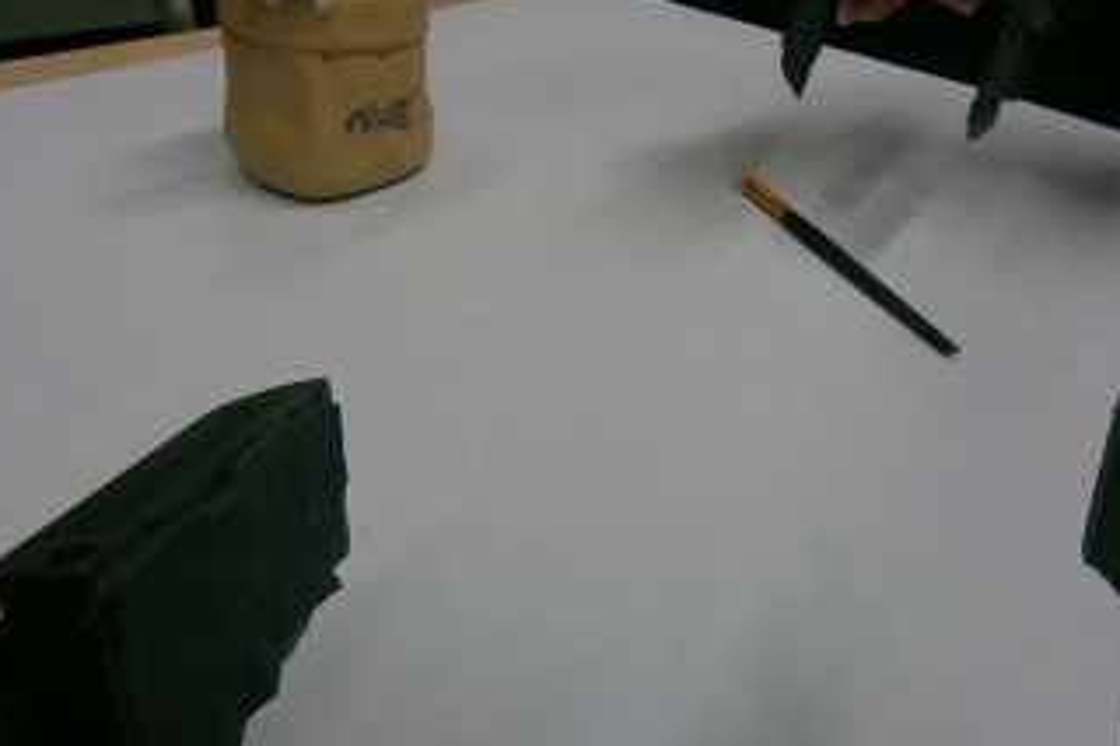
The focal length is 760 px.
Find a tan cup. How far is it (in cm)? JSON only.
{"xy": [327, 127], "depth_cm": 29.5}
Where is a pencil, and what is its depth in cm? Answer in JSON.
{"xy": [750, 183], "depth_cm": 37.4}
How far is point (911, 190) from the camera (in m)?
0.412
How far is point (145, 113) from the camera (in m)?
0.359
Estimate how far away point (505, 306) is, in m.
0.273
